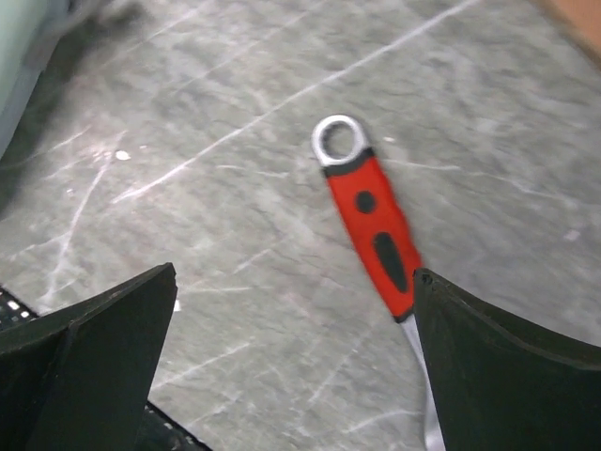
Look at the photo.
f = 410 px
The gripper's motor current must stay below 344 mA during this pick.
Which one is more in the foreground, the red handle at pixel column 376, row 235 or the spot at column 172, row 392?
the red handle at pixel column 376, row 235
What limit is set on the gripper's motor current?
The motor current must stay below 344 mA.
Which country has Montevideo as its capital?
Montevideo is the capital of Uruguay.
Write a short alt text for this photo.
A utensil with a red and black handle lies on a grey, white-veined surface.
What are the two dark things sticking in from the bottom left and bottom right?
The gripper's fingers
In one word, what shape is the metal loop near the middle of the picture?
Round
